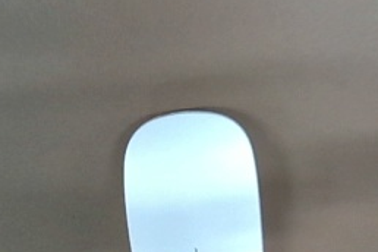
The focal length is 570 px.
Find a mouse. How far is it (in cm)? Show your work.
Pixel: (194, 242)
Opposite edges: (127, 229), (262, 217)
Apparent span = sqrt((262 - 127)^2 + (229 - 217)^2) = 136 px
Actual span ≈ 5.9 cm
Distance = focal length * actual span / apparent span = 570 * 5.9 / 136 = 24.7 cm
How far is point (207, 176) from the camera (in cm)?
24.5
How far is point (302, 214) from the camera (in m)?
0.269
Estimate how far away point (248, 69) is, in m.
0.248
